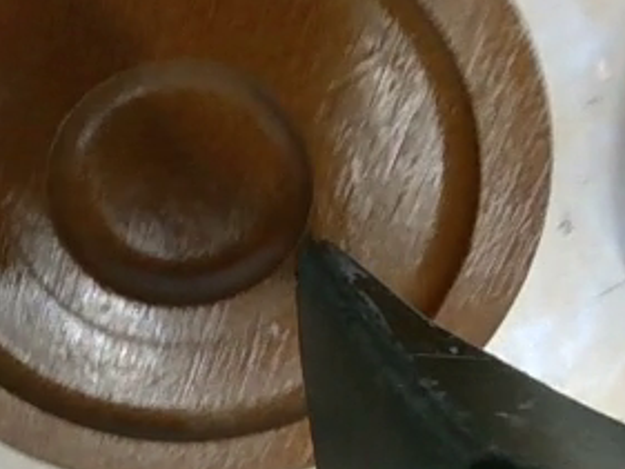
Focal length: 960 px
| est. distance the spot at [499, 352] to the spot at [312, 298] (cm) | 5.0 |
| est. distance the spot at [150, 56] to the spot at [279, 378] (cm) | 5.9 |
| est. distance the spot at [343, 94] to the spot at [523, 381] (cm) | 6.0 |
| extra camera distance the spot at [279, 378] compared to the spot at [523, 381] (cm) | 6.5 |
